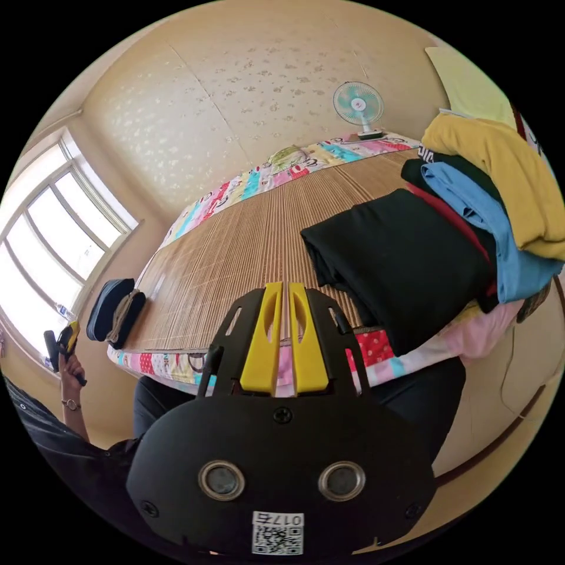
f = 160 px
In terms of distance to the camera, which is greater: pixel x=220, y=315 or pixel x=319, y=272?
pixel x=220, y=315

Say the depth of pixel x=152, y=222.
1.83 m

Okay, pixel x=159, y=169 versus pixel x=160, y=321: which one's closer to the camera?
pixel x=160, y=321

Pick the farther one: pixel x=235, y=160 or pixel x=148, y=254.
pixel x=148, y=254

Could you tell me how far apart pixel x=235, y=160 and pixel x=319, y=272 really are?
1.84 m

